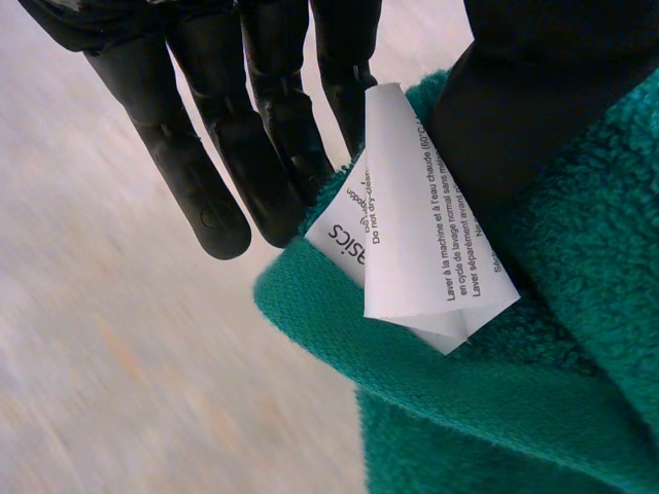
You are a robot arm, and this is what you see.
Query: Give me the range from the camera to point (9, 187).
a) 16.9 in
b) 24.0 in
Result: b
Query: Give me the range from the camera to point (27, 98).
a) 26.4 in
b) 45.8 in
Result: a
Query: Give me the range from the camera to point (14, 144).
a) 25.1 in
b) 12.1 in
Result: a
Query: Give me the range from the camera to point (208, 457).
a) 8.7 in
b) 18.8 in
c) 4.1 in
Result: b
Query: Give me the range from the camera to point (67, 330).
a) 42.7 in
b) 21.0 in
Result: b
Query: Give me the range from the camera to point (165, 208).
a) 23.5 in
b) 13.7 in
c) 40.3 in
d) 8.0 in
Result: a
